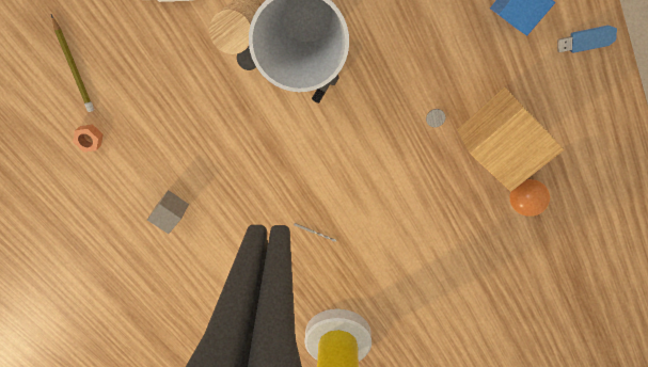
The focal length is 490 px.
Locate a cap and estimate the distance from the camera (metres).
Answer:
[246,60], 0.470 metres

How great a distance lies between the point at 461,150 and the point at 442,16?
142mm

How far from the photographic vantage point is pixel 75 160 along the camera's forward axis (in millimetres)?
557

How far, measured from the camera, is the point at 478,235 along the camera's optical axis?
589mm

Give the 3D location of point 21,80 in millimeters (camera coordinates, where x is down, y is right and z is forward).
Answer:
(-108, -317, 514)

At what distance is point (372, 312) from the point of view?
0.652 m

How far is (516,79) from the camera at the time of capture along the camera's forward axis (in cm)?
50.1

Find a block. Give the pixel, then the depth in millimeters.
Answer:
(522,4), 436 millimeters

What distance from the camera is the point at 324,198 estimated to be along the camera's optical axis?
0.572 metres

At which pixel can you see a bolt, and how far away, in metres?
(322, 91), 0.497 metres

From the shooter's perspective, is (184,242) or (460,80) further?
(184,242)

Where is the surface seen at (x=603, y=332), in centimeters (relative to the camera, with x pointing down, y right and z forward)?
(19.7, 36.8, 65.6)

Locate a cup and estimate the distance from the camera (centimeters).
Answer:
(299, 38), 48.3 centimeters

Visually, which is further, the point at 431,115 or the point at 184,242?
the point at 184,242

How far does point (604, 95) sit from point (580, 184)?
10.0cm

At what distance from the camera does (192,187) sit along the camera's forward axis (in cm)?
56.9

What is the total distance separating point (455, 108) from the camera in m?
0.516

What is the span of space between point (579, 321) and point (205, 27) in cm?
58.1

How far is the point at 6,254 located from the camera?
62.4 cm

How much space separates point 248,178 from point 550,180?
33.5 centimetres

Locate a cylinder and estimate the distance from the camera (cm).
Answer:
[234,25], 40.0 cm
